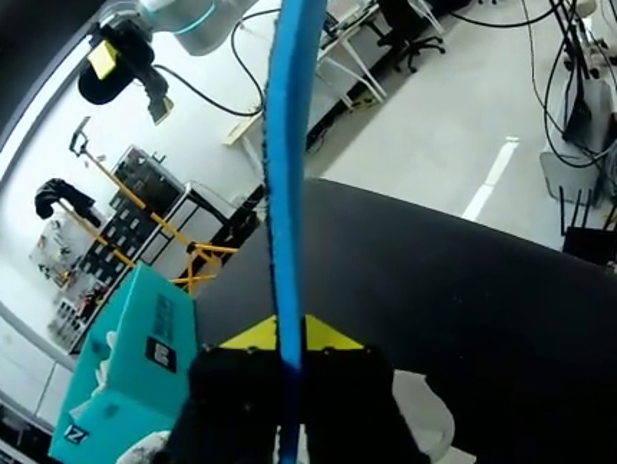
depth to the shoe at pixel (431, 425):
13 centimeters
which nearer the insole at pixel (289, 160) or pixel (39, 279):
The insole at pixel (289, 160)
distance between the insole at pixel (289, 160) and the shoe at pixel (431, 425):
16 centimeters
